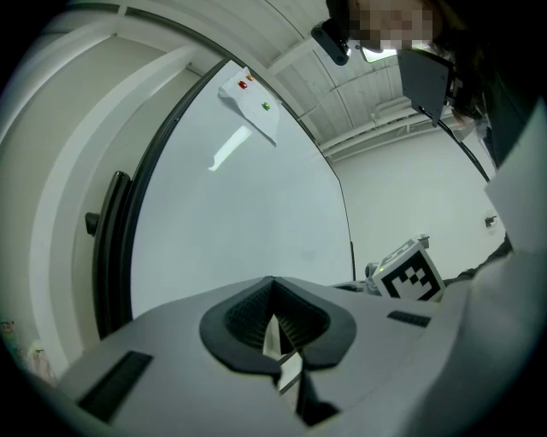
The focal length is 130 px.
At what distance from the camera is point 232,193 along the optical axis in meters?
0.207

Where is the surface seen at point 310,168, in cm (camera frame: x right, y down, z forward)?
(16.5, -21.8, 54.2)

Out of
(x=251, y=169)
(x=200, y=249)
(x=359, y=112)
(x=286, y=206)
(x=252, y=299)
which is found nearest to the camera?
(x=252, y=299)

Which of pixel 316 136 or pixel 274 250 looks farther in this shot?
pixel 316 136

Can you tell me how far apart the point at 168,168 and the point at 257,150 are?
7.80 inches

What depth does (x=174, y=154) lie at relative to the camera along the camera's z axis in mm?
142

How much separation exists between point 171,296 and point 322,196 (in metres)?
0.626

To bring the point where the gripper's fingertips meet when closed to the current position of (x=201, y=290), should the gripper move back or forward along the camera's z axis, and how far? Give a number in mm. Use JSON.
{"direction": "forward", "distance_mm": 30}

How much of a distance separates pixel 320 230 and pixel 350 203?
1679 millimetres

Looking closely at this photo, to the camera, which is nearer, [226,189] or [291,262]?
[226,189]

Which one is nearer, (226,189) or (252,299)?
(252,299)

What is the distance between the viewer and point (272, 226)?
0.269 meters

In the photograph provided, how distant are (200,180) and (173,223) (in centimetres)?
7.2

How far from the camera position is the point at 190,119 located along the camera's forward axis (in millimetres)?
160

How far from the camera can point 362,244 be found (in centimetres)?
159.0

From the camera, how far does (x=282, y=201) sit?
31.7 centimetres

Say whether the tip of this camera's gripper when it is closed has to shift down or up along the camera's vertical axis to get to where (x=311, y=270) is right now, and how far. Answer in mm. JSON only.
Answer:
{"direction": "down", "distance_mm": 109}

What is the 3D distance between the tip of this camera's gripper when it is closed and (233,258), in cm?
10.4

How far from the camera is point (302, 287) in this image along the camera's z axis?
0.282ft

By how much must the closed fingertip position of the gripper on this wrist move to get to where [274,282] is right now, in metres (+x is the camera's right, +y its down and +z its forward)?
(-0.007, 0.000, -0.012)

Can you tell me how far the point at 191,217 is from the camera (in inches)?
5.95

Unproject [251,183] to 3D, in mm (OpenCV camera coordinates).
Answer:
(-43, -68, 246)

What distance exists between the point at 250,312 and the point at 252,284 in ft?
0.072

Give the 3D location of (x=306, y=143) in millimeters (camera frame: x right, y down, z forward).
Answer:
(164, -371, 586)

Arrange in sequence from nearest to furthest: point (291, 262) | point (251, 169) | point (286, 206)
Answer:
1. point (251, 169)
2. point (291, 262)
3. point (286, 206)

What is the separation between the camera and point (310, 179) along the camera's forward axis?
50.9 cm

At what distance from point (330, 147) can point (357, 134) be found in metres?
0.481
